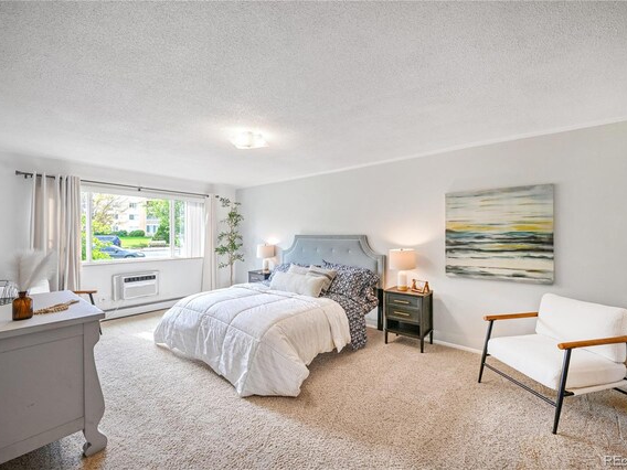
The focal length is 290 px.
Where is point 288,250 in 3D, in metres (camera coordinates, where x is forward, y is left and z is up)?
(5.25, 0.43, -0.29)

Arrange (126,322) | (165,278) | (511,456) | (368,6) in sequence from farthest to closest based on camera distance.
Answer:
(165,278) > (126,322) > (511,456) > (368,6)

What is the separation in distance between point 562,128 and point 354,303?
9.25 feet

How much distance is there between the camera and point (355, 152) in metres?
3.75

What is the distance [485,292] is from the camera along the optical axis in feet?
10.8

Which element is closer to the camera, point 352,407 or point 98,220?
point 352,407

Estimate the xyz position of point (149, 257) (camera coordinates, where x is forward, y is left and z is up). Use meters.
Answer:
(5.38, 2.92, -0.41)

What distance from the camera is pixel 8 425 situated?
1617 millimetres

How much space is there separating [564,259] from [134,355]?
463cm

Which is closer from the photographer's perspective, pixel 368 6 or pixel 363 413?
pixel 368 6

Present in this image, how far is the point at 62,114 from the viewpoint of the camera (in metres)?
2.61

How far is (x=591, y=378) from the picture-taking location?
6.55ft

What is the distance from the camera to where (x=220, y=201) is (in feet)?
20.3

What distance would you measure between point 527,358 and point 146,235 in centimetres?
570

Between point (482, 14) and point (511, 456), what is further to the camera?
point (511, 456)

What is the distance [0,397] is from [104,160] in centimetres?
352

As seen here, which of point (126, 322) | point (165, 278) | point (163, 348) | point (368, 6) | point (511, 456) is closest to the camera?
point (368, 6)

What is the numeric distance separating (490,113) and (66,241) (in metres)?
5.43

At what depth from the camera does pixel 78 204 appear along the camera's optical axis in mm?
4416

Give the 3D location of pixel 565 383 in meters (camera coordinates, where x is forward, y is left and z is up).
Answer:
(1.96, -1.72, -1.01)

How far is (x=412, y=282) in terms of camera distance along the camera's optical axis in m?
3.80

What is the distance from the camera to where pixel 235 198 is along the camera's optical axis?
649 cm

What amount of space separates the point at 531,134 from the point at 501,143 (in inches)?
10.9
